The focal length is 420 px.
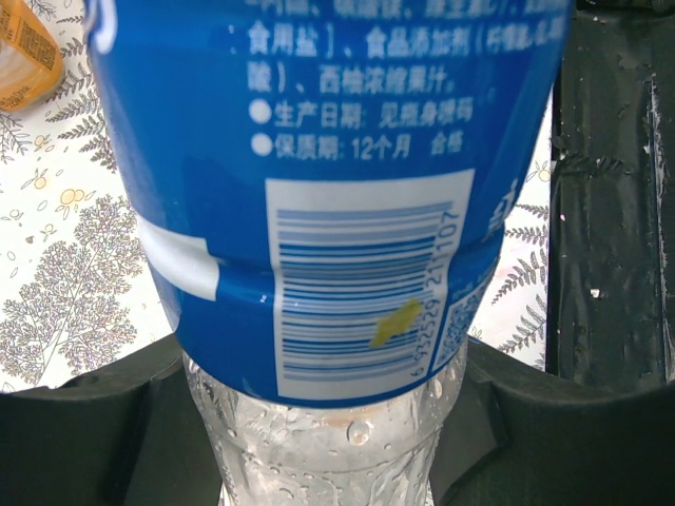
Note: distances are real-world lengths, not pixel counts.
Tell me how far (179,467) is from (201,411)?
1.4 centimetres

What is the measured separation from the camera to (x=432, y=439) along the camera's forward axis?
0.088 metres

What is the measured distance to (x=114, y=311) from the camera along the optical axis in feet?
0.856

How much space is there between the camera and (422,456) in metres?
0.089

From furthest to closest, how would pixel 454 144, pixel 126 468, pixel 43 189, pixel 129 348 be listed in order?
pixel 43 189, pixel 129 348, pixel 126 468, pixel 454 144

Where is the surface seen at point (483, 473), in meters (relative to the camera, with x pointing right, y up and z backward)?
(0.029, -0.041, -0.078)

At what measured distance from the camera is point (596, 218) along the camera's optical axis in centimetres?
27.2

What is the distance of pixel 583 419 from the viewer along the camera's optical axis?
0.052 meters

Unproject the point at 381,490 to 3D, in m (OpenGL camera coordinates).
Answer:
(0.011, -0.049, -0.086)

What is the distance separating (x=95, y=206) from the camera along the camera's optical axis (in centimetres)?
28.0

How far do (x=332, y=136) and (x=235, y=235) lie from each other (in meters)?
0.017

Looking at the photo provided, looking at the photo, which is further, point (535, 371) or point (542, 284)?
point (542, 284)

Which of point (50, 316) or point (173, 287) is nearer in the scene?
point (173, 287)

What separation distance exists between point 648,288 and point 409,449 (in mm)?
256

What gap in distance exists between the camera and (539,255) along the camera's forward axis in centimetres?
26.4

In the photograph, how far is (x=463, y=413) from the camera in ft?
0.280

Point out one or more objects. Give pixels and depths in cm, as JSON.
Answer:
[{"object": "orange-labelled bottle", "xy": [26, 53], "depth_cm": 27.3}, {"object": "blue label", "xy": [316, 158], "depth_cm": 4.3}]

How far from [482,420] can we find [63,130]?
33.4 cm
